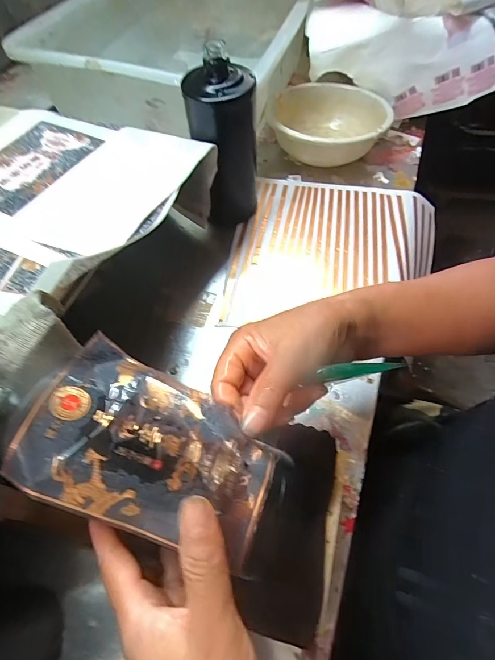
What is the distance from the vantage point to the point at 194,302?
44.4 cm

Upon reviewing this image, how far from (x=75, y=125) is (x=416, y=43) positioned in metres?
0.51

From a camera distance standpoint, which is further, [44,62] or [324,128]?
[324,128]

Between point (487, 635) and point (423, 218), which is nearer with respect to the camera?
point (487, 635)

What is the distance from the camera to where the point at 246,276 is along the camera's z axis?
455 mm

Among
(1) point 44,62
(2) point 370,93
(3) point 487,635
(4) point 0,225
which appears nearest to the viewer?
(3) point 487,635

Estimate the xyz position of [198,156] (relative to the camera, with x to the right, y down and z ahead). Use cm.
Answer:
(-5.5, -19.3, 38.7)

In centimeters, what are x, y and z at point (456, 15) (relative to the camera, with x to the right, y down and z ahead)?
(30.8, -46.4, 51.0)

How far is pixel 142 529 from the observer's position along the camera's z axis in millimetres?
195

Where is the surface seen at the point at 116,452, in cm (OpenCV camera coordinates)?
(-7.1, 6.6, 19.5)

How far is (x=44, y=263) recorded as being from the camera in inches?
11.66

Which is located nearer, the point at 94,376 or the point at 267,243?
the point at 94,376

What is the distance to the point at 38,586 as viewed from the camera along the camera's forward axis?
278mm

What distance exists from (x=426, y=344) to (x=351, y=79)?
516mm

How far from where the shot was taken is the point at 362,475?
32.1cm

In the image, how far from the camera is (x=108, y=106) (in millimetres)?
511

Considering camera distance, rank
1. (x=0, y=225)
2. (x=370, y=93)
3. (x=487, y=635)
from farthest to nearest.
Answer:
(x=370, y=93), (x=0, y=225), (x=487, y=635)

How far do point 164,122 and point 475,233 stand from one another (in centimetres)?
131.8

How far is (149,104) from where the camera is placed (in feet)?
1.56

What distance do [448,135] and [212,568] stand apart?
4.542 ft

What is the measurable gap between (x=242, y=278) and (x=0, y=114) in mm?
352

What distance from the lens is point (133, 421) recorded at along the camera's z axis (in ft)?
0.67

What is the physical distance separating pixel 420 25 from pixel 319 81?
0.525 ft
